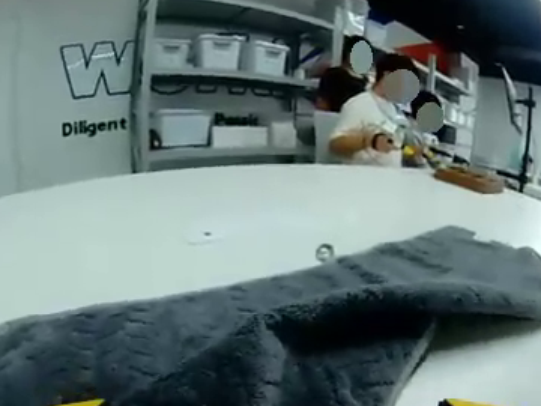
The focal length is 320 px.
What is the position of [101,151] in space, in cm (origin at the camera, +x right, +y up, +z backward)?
(-132.3, 46.4, -226.5)

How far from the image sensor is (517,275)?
32.8 centimetres

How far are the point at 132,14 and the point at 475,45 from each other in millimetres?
5170

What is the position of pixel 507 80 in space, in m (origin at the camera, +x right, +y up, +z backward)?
(1.487, 0.885, -1.532)

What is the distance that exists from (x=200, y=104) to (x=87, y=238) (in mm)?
2444

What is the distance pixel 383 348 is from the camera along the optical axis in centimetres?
19.1

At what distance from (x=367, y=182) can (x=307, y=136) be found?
206.3 cm

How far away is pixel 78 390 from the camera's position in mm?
135

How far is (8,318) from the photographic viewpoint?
0.665ft

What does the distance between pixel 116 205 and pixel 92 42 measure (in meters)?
2.238

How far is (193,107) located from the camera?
2.614 meters

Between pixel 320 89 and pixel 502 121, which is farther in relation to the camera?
pixel 502 121

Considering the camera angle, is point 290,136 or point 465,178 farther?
point 290,136

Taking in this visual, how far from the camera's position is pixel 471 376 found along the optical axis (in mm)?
176

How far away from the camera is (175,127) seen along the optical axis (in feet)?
7.194

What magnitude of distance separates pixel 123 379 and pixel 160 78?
2.615 m

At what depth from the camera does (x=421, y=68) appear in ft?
10.856

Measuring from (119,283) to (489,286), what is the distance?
0.352 m

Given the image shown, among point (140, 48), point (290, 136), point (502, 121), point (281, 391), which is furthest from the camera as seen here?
point (502, 121)

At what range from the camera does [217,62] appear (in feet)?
6.589

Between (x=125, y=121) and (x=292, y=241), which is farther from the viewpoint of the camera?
(x=125, y=121)

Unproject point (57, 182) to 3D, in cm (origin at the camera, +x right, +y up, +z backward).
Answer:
(-164.6, 23.9, -209.8)

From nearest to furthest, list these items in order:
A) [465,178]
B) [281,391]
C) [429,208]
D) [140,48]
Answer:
[281,391]
[429,208]
[465,178]
[140,48]
